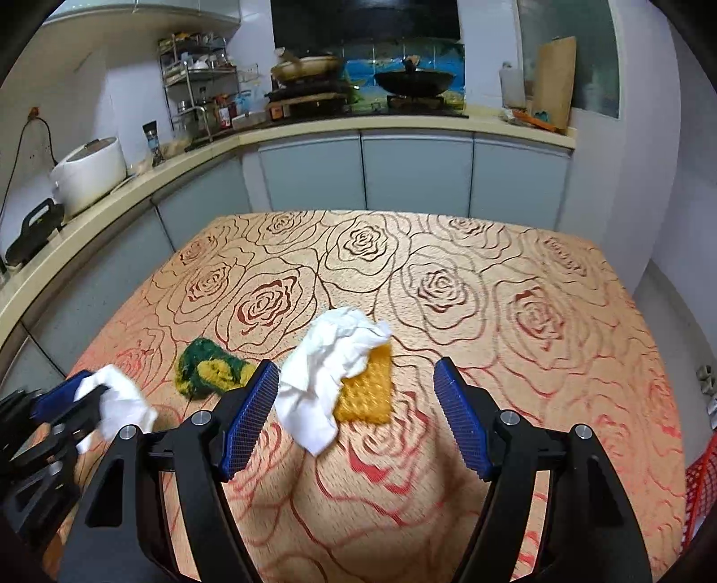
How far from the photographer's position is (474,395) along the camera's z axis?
8.7 centimetres

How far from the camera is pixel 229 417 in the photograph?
0.08 meters

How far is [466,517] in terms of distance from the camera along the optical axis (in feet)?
0.35

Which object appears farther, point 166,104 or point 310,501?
point 166,104

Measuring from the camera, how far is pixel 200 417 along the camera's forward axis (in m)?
0.07

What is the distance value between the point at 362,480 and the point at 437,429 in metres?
0.06

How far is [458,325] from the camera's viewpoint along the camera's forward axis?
0.704 feet

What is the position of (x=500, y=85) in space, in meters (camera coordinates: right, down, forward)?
(0.706, -1.018, 0.916)

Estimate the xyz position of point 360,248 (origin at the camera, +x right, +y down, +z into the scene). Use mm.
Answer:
(5, -54, 317)

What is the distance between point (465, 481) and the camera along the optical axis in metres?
0.12

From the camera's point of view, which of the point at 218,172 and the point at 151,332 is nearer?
the point at 151,332

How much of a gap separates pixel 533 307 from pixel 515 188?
773 mm

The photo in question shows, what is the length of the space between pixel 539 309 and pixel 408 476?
18.7 centimetres

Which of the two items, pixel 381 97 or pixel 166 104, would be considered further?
pixel 381 97

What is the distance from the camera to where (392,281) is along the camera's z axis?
0.27m

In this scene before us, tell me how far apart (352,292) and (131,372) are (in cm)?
23.9

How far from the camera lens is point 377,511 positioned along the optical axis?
0.12m

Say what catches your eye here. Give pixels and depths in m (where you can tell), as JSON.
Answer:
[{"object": "yellow sponge", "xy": [365, 395], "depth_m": 0.156}, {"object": "red mesh basket", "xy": [699, 498]}]
